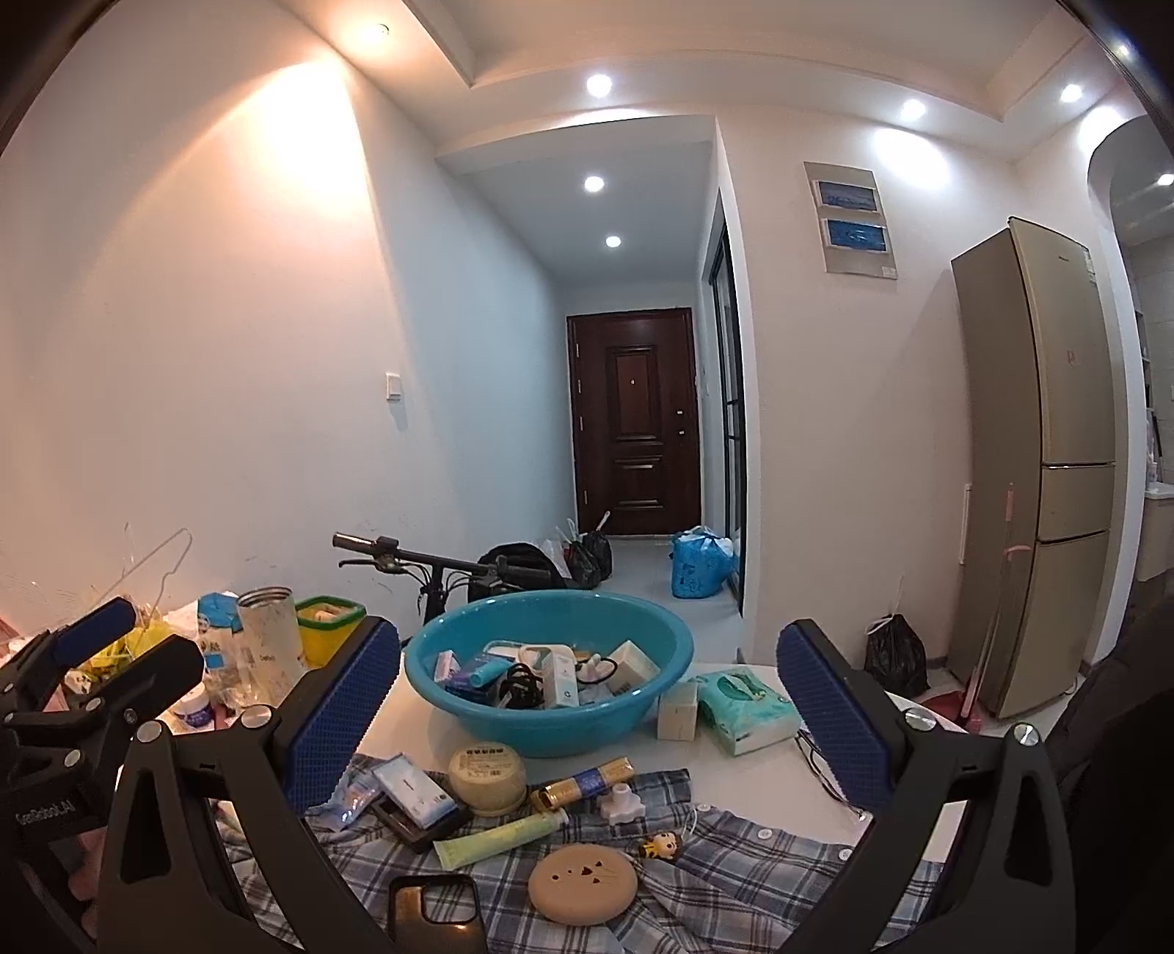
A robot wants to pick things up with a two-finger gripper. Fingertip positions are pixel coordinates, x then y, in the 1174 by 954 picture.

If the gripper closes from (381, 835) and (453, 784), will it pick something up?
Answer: No

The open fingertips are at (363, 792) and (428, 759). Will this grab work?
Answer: Yes

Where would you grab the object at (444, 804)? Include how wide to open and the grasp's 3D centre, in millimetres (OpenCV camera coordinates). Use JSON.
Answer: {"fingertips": [[391, 814], [442, 779]], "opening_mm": 64, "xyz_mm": [-153, 280, 323]}

